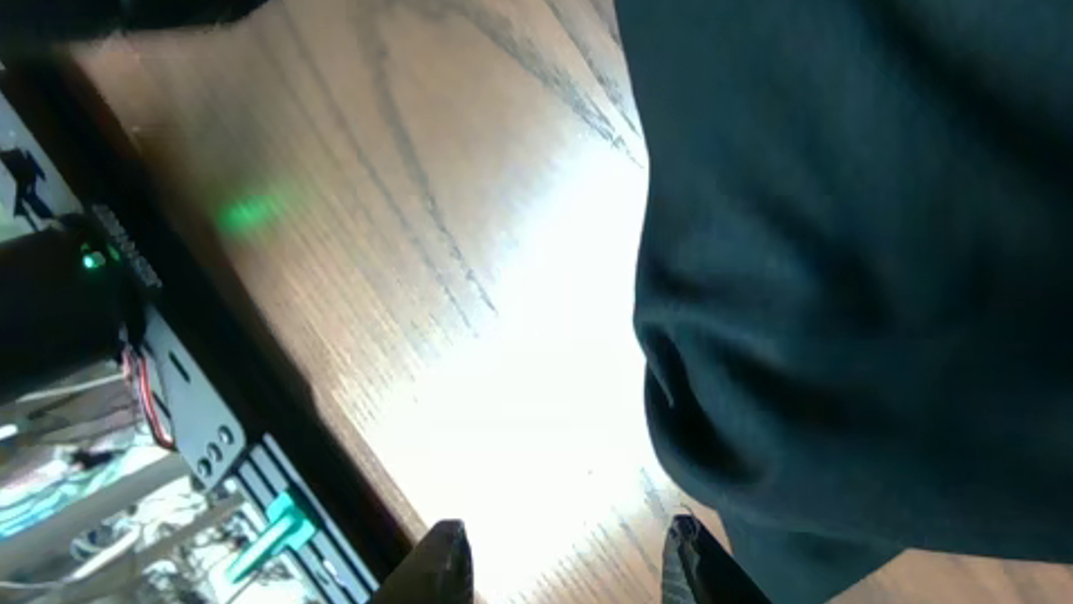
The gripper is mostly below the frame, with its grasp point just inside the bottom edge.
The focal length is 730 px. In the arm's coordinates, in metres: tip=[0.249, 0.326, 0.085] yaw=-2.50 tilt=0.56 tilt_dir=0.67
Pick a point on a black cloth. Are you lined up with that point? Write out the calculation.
Black cloth: at (964, 90)
Where the gripper would land: (787, 312)
Error right in the picture ~ 0.026 m
Error up in the picture ~ 0.052 m
Picture right, in the arm's axes = (cos(yaw), sin(yaw)) = (cos(-2.50), sin(-2.50)) = (-0.801, -0.598)
Picture up, in the arm's axes = (-sin(yaw), cos(yaw)) = (0.598, -0.801)
Move = error right * picture right + error up * picture up = 0.026 * (-0.801, -0.598) + 0.052 * (0.598, -0.801) = (0.010, -0.057) m
Target = tip + move = (0.249, 0.326) + (0.010, -0.057) = (0.259, 0.269) m
Distance to move = sqrt(0.010**2 + (-0.057)**2) = 0.058 m
Lined up (within 0.02 m)? 0.058 >= 0.02, so no
